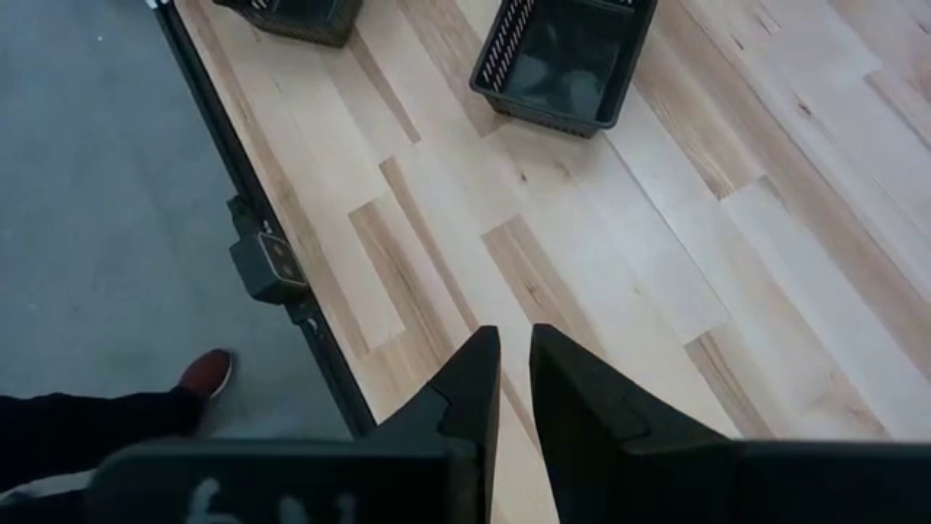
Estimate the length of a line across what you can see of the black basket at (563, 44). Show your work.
Actual size ~ 11.4 cm
Edge pixels: (492, 28), (632, 74)
Size in the image = sqrt((632 - 492)**2 + (74 - 28)**2) = 147 px
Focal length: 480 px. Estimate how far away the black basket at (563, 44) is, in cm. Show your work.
Depth = focal length * actual size / size in the image = 480 * 11.4 / 147 = 37.2 cm
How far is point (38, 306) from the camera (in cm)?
136.9
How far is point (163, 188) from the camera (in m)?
1.396
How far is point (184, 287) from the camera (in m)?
1.330
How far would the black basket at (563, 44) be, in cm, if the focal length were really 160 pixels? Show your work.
Depth = focal length * actual size / size in the image = 160 * 11.4 / 147 = 12.4 cm
